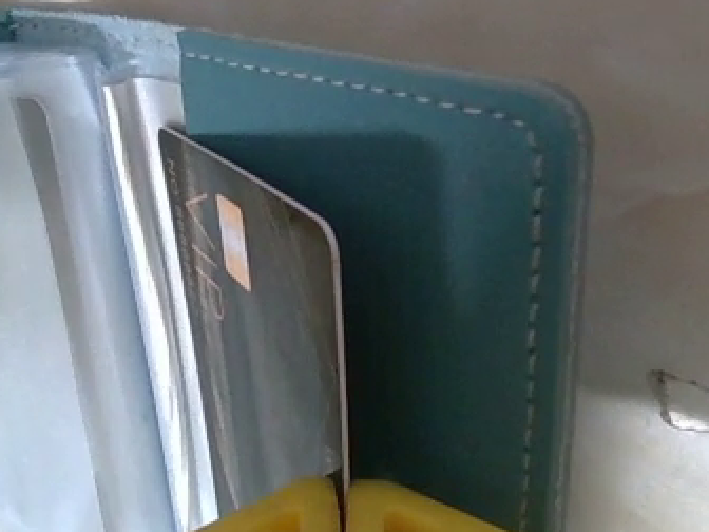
### Point to a dark credit card.
(269, 330)

### Where in the image can you see the teal cover?
(458, 267)

